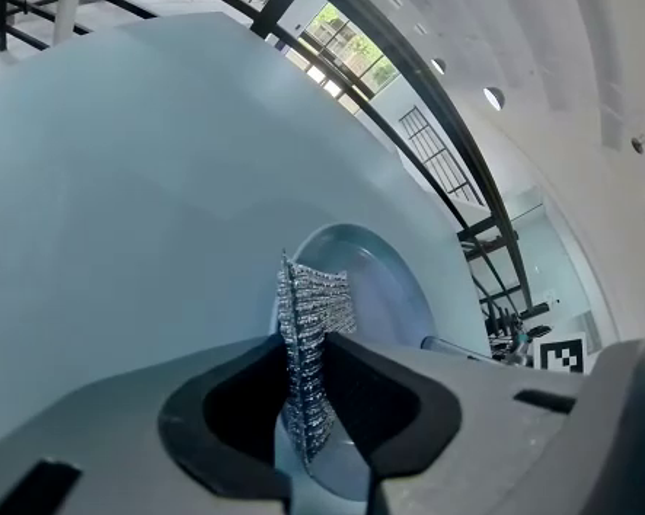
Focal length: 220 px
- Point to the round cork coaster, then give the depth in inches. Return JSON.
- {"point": null, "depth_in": null}
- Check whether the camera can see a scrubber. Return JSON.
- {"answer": true}
